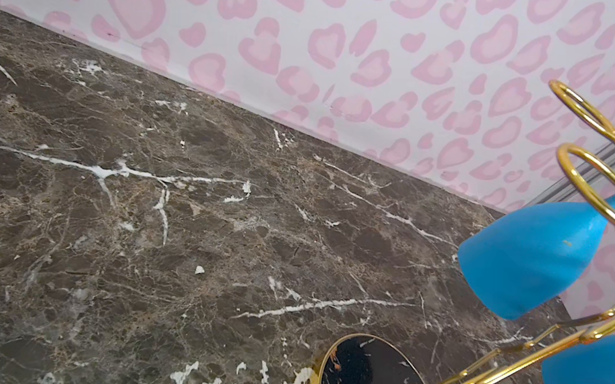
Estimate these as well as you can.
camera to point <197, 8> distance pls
53.5 centimetres

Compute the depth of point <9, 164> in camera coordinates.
35.3 centimetres

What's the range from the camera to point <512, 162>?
83.5 centimetres

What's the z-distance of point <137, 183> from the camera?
41.5 centimetres

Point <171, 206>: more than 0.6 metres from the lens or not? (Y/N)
N

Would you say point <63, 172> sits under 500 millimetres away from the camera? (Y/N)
Y

